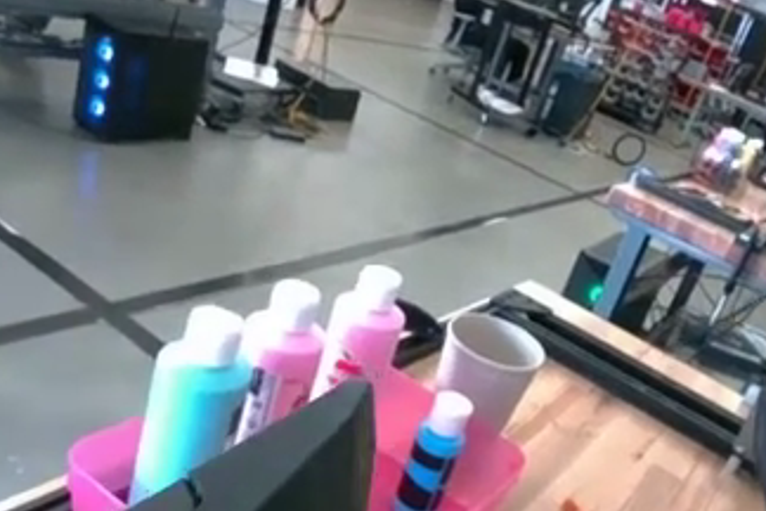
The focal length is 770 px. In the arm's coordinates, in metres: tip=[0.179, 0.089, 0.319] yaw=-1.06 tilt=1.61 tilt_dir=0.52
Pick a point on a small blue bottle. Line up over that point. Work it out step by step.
Small blue bottle: pixel (438, 436)
Going straight down, the gripper lands: below the picture
Gap right in the picture ≈ 0.023 m
Gap up in the picture ≈ 0.375 m
Picture right, in the arm's axes = (cos(yaw), sin(yaw)) = (cos(-1.06), sin(-1.06)) = (0.489, -0.872)
Picture up, in the arm's axes = (-sin(yaw), cos(yaw)) = (0.872, 0.489)
Move = gap right * picture right + gap up * picture up = 0.023 * (0.489, -0.872) + 0.375 * (0.872, 0.489) = (0.338, 0.163) m
Target = tip + move = (0.179, 0.089) + (0.338, 0.163) = (0.517, 0.252) m
Distance to move = sqrt(0.338^2 + 0.163^2) = 0.375 m
Lined up already (within 0.02 m)? 0.375 >= 0.02, so no
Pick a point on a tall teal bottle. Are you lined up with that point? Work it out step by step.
Tall teal bottle: pixel (197, 386)
Going straight down, the gripper lands: below the picture
Gap right in the picture ≈ -0.115 m
Gap up in the picture ≈ 0.262 m
Picture right, in the arm's axes = (cos(yaw), sin(yaw)) = (cos(-1.06), sin(-1.06)) = (0.489, -0.872)
Picture up, in the arm's axes = (-sin(yaw), cos(yaw)) = (0.872, 0.489)
Move = gap right * picture right + gap up * picture up = -0.115 * (0.489, -0.872) + 0.262 * (0.872, 0.489) = (0.172, 0.228) m
Target = tip + move = (0.179, 0.089) + (0.172, 0.228) = (0.351, 0.317) m
Distance to move = sqrt(0.172^2 + 0.228^2) = 0.286 m
Lined up (within 0.02 m)? 0.286 >= 0.02, so no
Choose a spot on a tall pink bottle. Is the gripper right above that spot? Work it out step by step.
Tall pink bottle: pixel (365, 325)
Going straight down, the gripper lands: below the picture
Gap right in the picture ≈ -0.049 m
Gap up in the picture ≈ 0.385 m
Picture right, in the arm's axes = (cos(yaw), sin(yaw)) = (cos(-1.06), sin(-1.06)) = (0.489, -0.872)
Picture up, in the arm's axes = (-sin(yaw), cos(yaw)) = (0.872, 0.489)
Move = gap right * picture right + gap up * picture up = -0.049 * (0.489, -0.872) + 0.385 * (0.872, 0.489) = (0.312, 0.231) m
Target = tip + move = (0.179, 0.089) + (0.312, 0.231) = (0.491, 0.320) m
Distance to move = sqrt(0.312^2 + 0.231^2) = 0.388 m
Lined up (within 0.02 m)? 0.388 >= 0.02, so no
